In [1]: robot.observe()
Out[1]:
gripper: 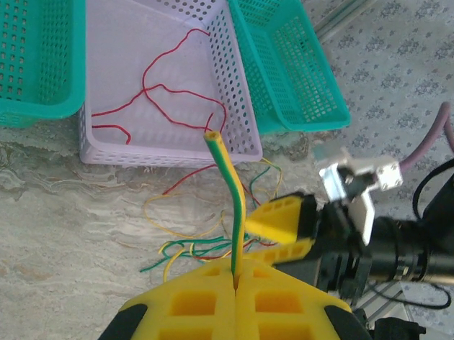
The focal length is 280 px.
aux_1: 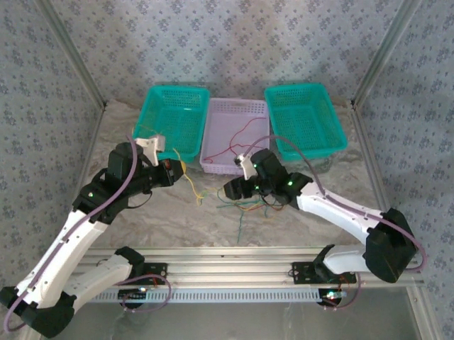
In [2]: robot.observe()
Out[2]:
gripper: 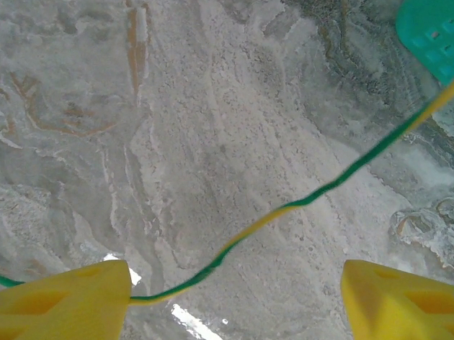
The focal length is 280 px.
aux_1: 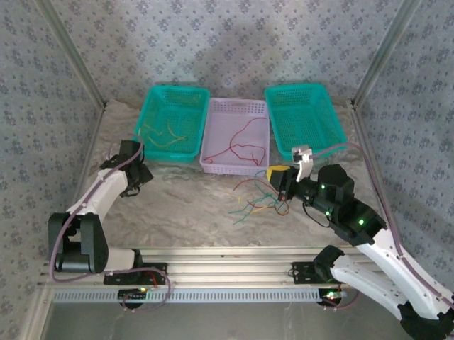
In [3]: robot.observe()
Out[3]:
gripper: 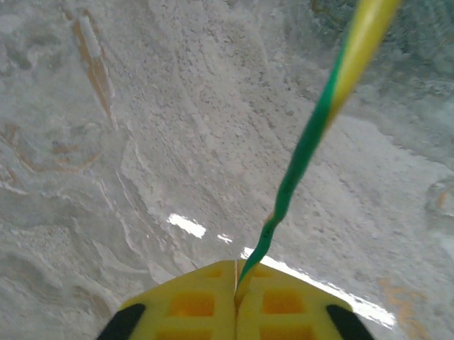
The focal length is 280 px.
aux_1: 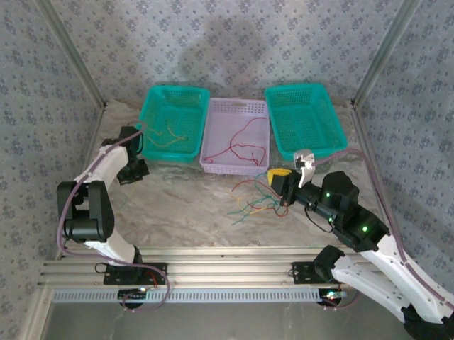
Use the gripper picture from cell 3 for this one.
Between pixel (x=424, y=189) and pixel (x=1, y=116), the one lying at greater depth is pixel (x=1, y=116).
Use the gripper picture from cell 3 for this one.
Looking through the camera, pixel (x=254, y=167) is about 14.7 cm away.
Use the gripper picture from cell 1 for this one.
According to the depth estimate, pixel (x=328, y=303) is 6.3 cm from the camera.
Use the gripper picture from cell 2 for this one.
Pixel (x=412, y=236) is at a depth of 16.6 cm.
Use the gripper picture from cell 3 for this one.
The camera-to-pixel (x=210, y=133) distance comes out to 14.6 cm.
